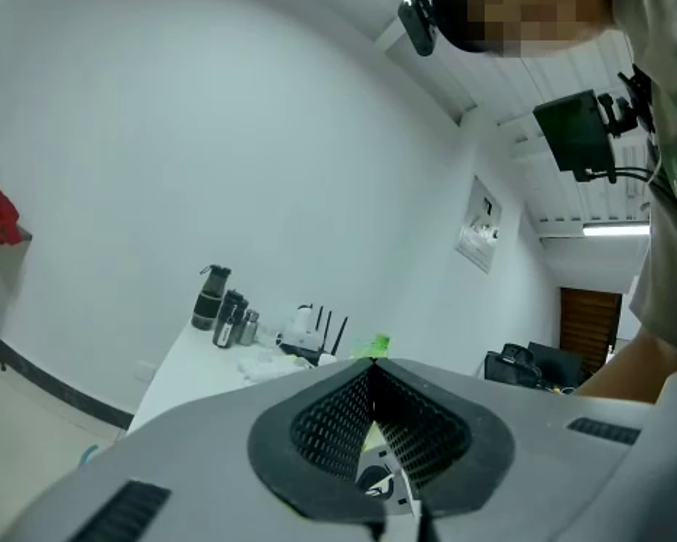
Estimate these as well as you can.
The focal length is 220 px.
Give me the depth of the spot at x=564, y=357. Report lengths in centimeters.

Close to 140.1 centimeters.

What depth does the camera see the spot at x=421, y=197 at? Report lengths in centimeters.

It's roughly 135.0 centimeters from the lens.

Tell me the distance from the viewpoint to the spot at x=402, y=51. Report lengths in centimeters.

I'd estimate 121.2 centimeters.

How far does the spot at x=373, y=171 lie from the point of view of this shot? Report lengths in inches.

Roughly 47.0 inches from the viewpoint.

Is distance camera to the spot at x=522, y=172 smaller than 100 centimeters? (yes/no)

no

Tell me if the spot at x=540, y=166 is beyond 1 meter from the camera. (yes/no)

yes

